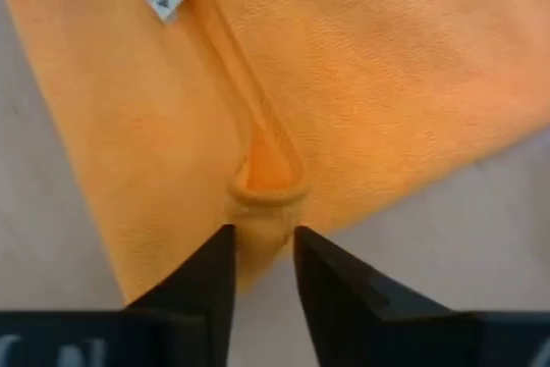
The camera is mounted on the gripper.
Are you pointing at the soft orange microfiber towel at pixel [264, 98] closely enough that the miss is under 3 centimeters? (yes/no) no
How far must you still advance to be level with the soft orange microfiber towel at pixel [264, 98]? 0.045 meters
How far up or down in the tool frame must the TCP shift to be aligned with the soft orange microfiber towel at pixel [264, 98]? up: 0.040 meters
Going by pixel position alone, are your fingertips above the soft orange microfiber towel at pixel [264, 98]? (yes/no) no
